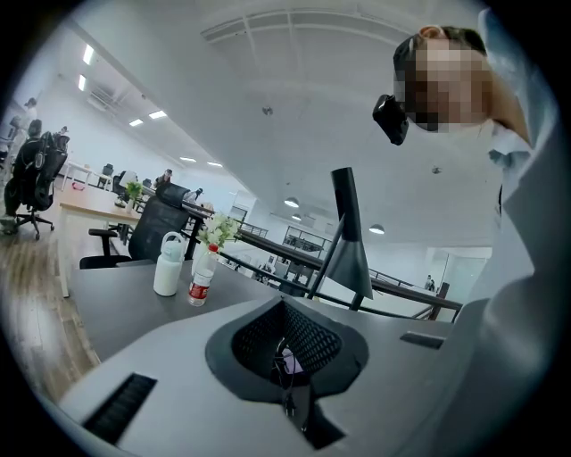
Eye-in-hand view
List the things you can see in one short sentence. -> There is a white bottle, a bottle with a red label, white flowers, a dark cone-shaped object, a black mesh-like container, black chairs, tables and a person.
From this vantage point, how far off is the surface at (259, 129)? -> 2.91 metres.
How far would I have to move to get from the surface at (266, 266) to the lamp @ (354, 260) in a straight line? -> 8.59 metres.
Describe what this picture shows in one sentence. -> A fisheye view shows a person in a light-coloured top leaning over a table with two bottles and a black mesh-like container, with chairs and other desks in the background.
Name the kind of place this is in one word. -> Office
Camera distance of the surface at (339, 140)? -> 2.59 metres.
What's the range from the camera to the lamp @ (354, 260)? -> 0.25 metres.
